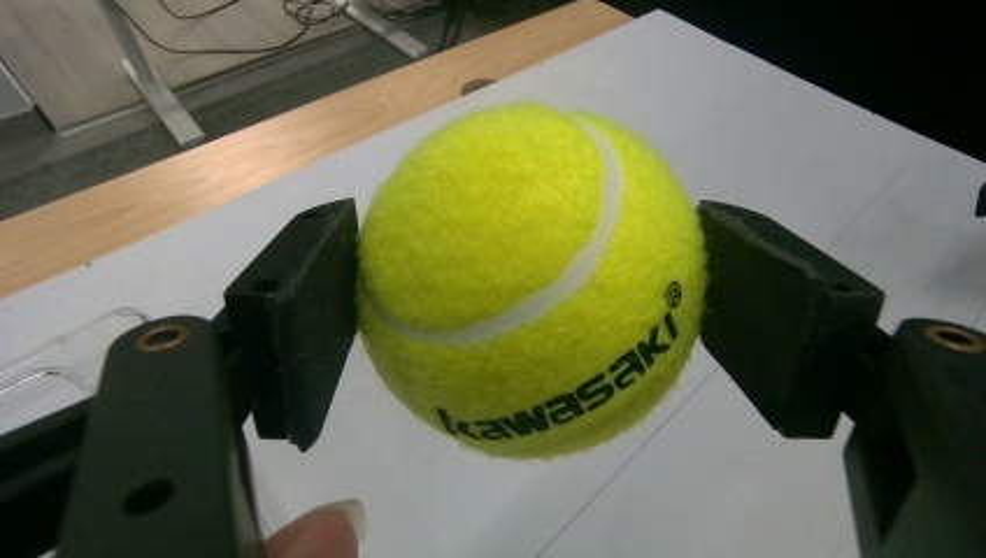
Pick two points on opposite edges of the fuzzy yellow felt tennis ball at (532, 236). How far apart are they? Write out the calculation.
Physical span ≈ 5.4 cm
Opposite edges: (532, 103), (532, 456)
Span in the image = 456 - 103 = 353 px
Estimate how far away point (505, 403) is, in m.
0.07
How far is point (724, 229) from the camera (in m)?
0.09
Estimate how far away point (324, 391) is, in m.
0.08
